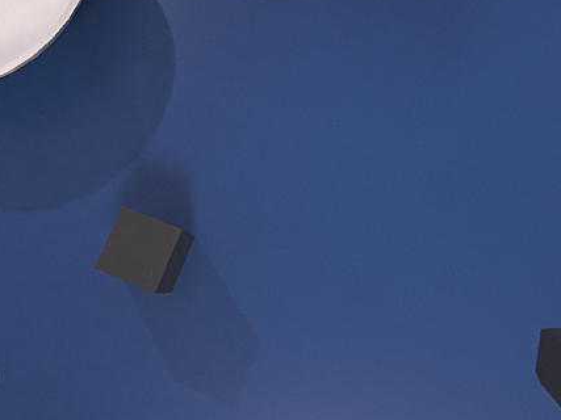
(1) How close are the fingertips to the block, distance-wise, in millimetres?
Solution: about 82mm
(2) left/right distance from the fingertips to the spot at pixel (x=212, y=390)
Measure in millimetres.
Solution: left 17mm
(3) In the gripper's own frame, what is the left/right and up/down move toward the spot at pixel (x=9, y=150), in millimetres?
Solution: left 100mm, up 17mm
